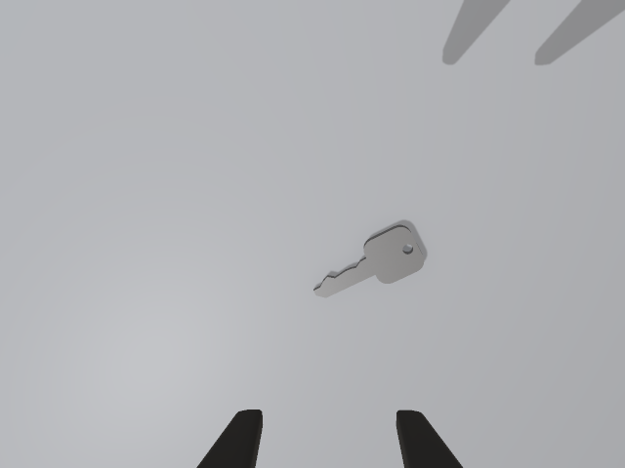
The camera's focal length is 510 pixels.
Prompt: Work out which of point column 363, row 346 and point column 236, row 55 is closer to the camera.
Response: Measured from the camera, the closer of point column 363, row 346 and point column 236, row 55 is point column 236, row 55.

Prompt: How far is the key located at column 378, row 261 from me, looking through this camera?
Response: The image puts the key located at column 378, row 261 at a depth of 0.198 metres.

Prompt: Which of these is closer to the viewer: point column 623, row 256 or point column 397, row 455?
Response: In the depth comparison of point column 623, row 256 and point column 397, row 455, the closer one is point column 623, row 256.

Prompt: camera to point column 395, row 56 distance pls
Response: The depth at point column 395, row 56 is 0.180 metres.

Prompt: Estimate how far from the lens point column 117, row 15 is.
Response: The image puts point column 117, row 15 at a depth of 0.182 metres.

Prompt: For the log: distance between point column 236, row 55 and the key located at column 378, row 261?
Response: The key located at column 378, row 261 lies at a distance from point column 236, row 55 of about 0.093 metres.

